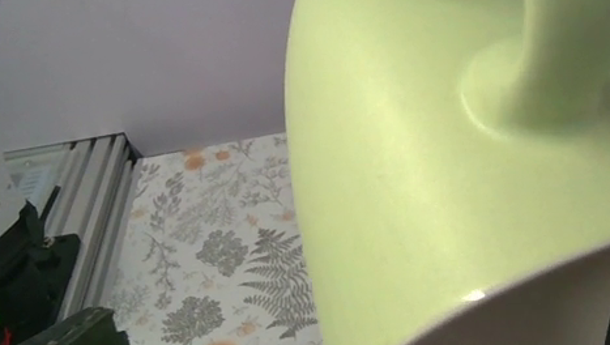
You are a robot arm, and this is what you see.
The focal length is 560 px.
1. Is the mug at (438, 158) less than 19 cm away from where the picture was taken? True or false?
true
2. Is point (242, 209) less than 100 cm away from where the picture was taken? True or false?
true
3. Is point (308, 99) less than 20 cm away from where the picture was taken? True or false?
true
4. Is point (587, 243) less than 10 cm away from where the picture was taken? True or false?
true
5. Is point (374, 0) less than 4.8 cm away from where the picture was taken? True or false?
false
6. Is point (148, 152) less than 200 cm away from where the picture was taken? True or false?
true
